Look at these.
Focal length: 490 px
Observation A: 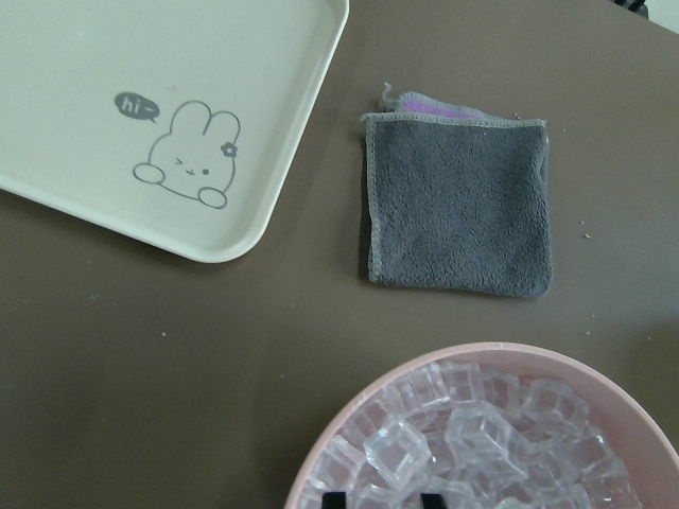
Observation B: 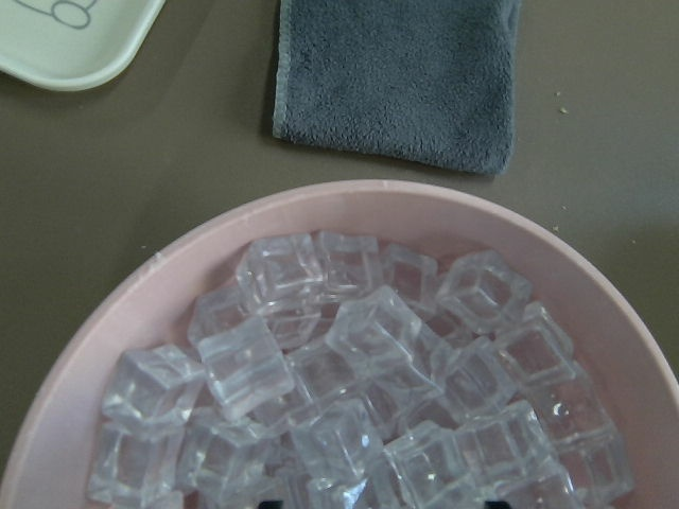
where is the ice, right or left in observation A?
Right
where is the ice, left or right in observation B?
Left
